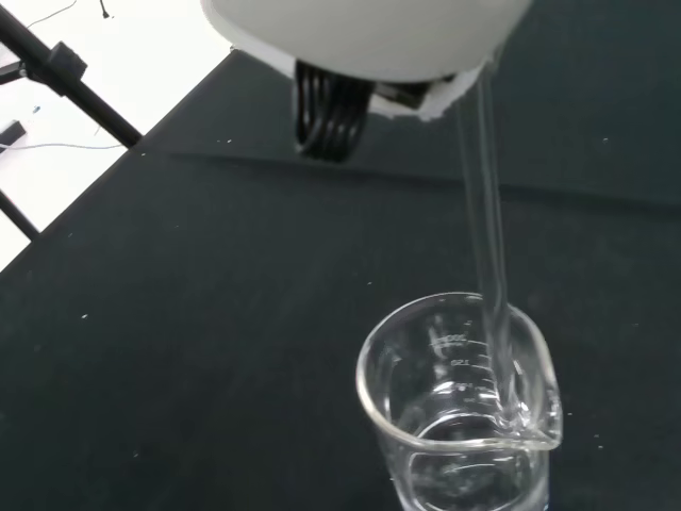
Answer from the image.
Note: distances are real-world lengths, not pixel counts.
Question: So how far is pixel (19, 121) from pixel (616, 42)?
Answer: 89.1 inches

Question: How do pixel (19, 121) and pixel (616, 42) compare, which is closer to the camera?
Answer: Pixel (616, 42)

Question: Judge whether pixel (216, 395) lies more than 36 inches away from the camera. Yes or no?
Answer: No

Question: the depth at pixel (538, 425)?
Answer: 8.7 inches

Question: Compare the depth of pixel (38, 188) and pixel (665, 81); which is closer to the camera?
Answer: Pixel (665, 81)

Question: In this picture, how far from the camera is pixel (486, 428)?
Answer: 11.5 inches

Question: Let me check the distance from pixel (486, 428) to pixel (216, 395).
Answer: 6.2 inches

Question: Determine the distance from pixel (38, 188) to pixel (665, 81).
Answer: 74.1 inches

